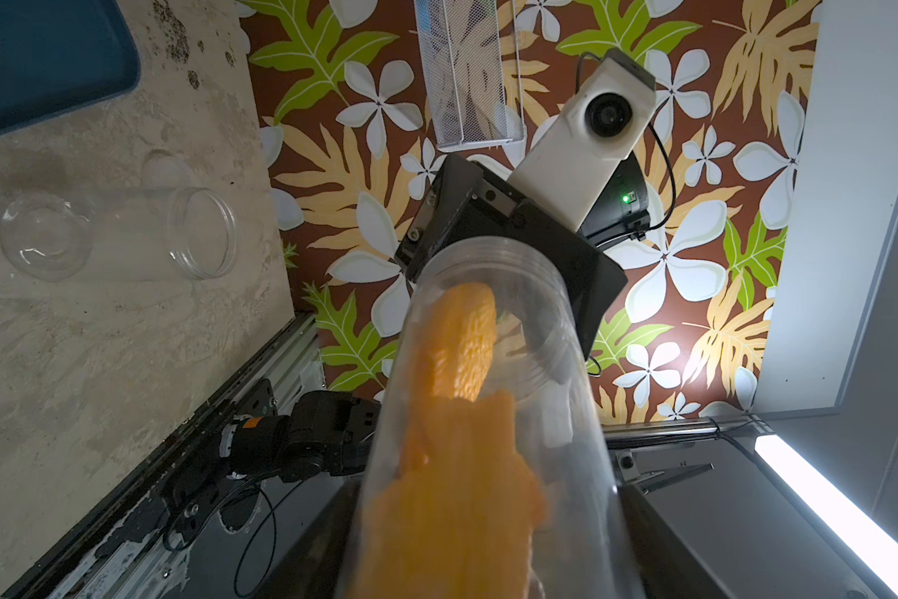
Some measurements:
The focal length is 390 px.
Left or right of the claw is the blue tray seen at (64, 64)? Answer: left
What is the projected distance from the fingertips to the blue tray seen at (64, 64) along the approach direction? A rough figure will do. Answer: 11 inches
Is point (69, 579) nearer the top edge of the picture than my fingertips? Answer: no
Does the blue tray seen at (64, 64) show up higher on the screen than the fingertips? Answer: yes
